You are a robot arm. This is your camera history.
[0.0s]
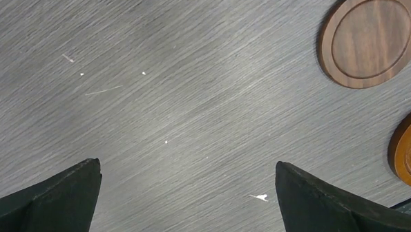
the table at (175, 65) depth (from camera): 27.1 centimeters
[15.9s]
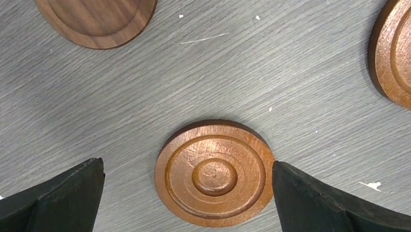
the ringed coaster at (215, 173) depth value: 26.6 centimeters
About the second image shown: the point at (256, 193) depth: 27.2 centimeters
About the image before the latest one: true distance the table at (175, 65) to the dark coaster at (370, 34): 17.6 centimeters
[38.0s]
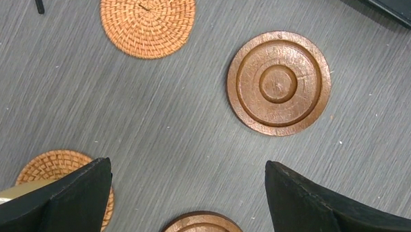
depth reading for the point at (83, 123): 31.2 centimeters
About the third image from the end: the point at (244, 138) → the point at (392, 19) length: 16.7 centimeters
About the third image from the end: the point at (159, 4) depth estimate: 25.0 centimeters
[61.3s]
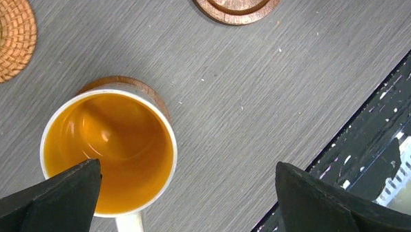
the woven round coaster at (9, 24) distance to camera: 27.2 centimeters
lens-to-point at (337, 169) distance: 38.6 centimeters
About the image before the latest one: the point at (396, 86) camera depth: 33.7 centimeters
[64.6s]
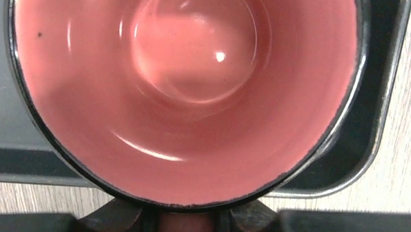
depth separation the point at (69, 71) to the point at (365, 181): 12.0 centimeters
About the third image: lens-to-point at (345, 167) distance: 33.6 centimeters
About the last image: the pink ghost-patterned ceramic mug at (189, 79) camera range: 12.4 centimeters
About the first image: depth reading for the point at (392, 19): 27.0 centimeters
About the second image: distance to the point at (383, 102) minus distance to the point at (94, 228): -5.2 centimeters
